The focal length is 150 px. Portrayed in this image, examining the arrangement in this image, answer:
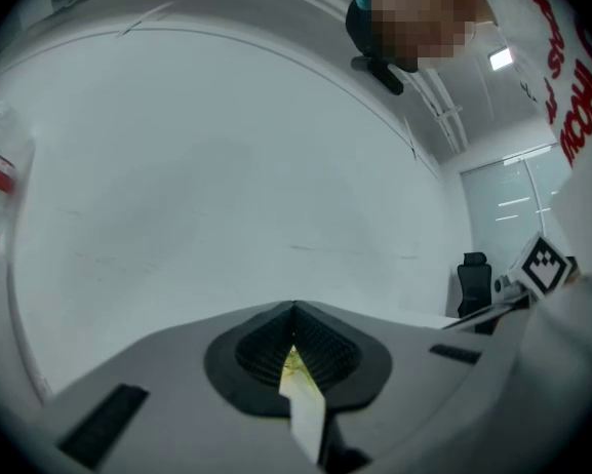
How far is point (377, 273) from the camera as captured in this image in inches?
25.75

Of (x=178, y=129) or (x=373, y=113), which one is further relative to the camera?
(x=373, y=113)

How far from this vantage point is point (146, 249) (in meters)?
0.27

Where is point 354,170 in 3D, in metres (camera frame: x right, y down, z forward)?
(0.259, -0.289, 0.624)

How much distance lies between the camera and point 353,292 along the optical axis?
577 millimetres

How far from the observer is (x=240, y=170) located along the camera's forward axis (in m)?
0.39

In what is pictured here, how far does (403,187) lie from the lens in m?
0.86

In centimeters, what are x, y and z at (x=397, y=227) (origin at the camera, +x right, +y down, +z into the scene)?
(55.9, -4.8, 76.9)

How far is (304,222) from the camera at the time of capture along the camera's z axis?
0.48m

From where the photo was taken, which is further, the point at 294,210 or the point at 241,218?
the point at 294,210

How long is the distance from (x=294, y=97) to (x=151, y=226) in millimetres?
680

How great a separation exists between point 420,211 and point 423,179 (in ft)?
1.34

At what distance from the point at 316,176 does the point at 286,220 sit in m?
0.20

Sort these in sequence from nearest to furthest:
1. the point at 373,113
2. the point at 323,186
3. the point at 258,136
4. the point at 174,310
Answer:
the point at 174,310 → the point at 258,136 → the point at 323,186 → the point at 373,113

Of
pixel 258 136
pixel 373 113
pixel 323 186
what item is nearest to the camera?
pixel 258 136

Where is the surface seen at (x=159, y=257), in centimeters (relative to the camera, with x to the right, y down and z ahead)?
(-31.6, 5.1, 28.8)

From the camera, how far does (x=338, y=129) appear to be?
0.60 m

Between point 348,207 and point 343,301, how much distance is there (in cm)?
35.8

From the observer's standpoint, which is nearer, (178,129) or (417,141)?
(178,129)

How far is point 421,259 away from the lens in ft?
3.02

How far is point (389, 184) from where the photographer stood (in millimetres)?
765

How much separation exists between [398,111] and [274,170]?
5.720ft

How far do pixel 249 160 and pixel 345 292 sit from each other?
557 millimetres
